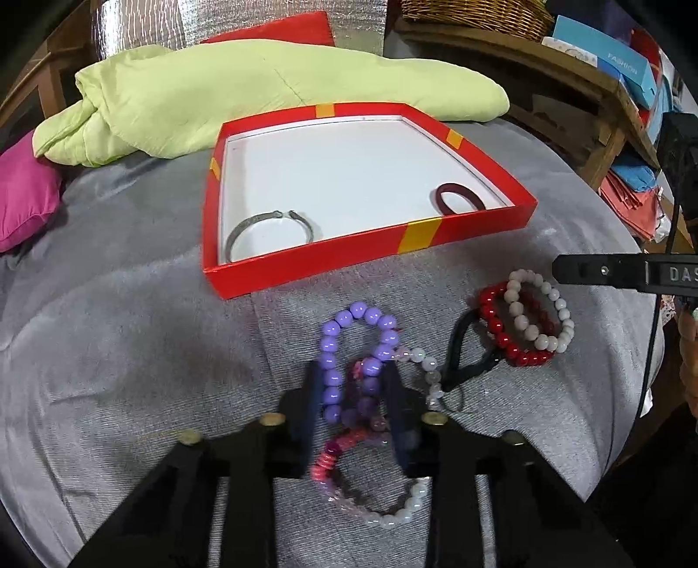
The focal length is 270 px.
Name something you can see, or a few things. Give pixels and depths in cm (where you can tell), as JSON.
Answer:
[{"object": "grey bedcover", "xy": [131, 350], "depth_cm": 13.2}, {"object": "black hair tie", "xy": [469, 350]}, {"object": "pink bead bracelet", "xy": [336, 455]}, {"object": "clear-and-white bead strand", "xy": [410, 507]}, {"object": "purple bead bracelet", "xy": [349, 350]}, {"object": "dark maroon hair tie", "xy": [461, 198]}]

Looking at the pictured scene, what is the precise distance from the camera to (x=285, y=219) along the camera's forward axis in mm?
192

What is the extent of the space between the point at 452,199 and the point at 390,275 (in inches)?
4.16

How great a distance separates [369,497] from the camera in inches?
3.93

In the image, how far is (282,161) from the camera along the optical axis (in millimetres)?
243

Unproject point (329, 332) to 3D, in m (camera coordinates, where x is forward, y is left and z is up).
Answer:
(0.141, 0.010, -0.017)

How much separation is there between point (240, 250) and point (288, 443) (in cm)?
14.6

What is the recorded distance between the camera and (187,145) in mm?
275

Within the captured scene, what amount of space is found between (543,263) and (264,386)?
22.7cm

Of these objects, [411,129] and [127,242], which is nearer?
[127,242]

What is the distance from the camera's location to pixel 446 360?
0.448ft

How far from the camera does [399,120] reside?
1.080 feet

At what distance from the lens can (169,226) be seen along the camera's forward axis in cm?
20.0

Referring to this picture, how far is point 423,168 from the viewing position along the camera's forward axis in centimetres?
23.9

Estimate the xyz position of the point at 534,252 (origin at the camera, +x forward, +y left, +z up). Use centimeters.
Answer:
(18.7, -15.9, 4.1)

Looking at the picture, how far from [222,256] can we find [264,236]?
0.034 m

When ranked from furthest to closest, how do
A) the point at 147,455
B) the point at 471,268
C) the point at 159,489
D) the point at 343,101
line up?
the point at 343,101 → the point at 471,268 → the point at 147,455 → the point at 159,489

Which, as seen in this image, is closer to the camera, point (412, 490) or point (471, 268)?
point (412, 490)
